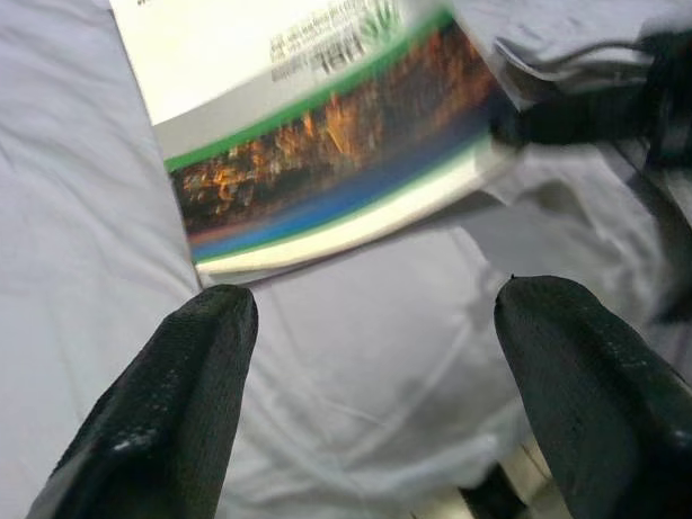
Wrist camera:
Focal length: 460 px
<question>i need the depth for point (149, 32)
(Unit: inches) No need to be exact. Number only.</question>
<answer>12</answer>
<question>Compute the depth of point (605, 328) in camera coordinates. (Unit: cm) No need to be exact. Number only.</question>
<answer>7</answer>
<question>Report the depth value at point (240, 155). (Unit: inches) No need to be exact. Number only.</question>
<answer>10</answer>
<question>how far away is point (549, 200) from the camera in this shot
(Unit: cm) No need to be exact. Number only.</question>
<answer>28</answer>
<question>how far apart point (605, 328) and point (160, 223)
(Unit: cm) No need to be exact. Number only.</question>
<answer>22</answer>
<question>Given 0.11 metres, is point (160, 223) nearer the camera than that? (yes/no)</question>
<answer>No</answer>
